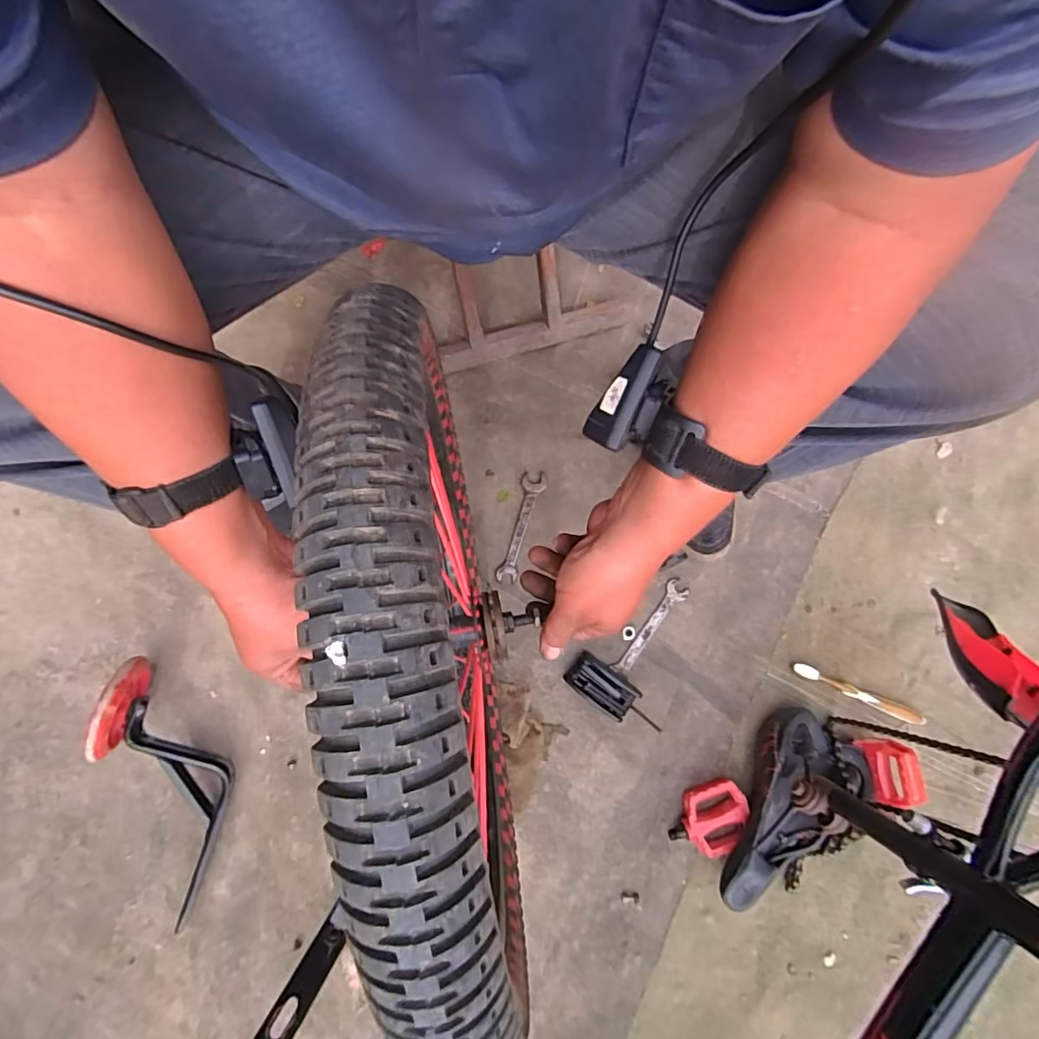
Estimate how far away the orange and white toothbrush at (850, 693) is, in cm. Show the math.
Edge pixels: (791, 664), (926, 723)
Physical span parallel to the image plane: about 18.0 cm
Span in pixels = sqrt((926 - 791)^2 + (723 - 664)^2) = 147 px
Focal length: about 540 px
Depth = focal length * physical span / span in pixels = 540 * 18.0 / 147 = 66.1 cm
